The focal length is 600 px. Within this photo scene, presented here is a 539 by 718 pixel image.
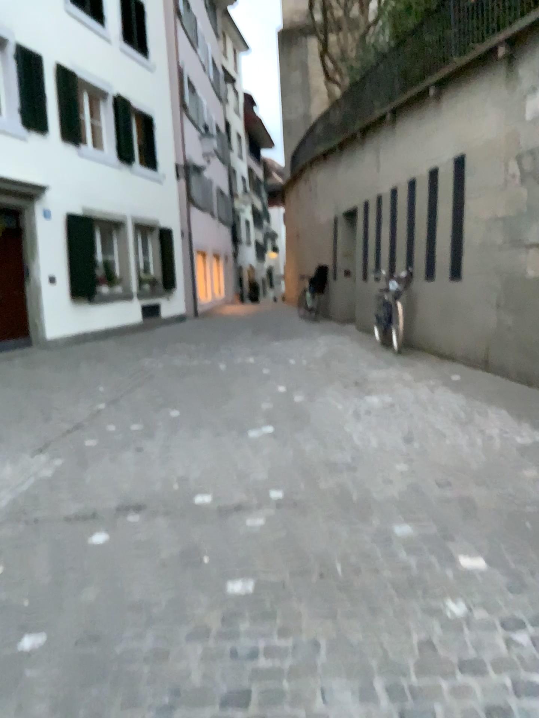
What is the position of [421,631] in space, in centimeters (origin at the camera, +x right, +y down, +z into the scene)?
(53, 97, 210)

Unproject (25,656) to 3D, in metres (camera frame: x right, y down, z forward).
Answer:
(-0.87, 1.09, 2.16)

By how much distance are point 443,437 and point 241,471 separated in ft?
4.83

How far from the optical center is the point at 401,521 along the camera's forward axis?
2998 mm

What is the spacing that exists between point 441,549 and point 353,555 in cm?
38

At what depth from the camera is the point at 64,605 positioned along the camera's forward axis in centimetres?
247

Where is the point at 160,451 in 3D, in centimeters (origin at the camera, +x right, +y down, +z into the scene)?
(-82, 76, 457)

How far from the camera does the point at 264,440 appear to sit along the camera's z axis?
465cm

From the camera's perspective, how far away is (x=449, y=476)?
140 inches

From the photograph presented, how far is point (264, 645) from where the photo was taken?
6.89 feet

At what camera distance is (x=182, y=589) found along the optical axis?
8.28ft

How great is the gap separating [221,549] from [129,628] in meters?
0.69

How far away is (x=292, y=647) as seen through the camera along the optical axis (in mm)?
2068

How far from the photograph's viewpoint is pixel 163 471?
411 cm

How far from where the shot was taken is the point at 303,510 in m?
3.25

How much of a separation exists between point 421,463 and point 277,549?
1.38 metres

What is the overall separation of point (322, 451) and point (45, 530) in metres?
1.89
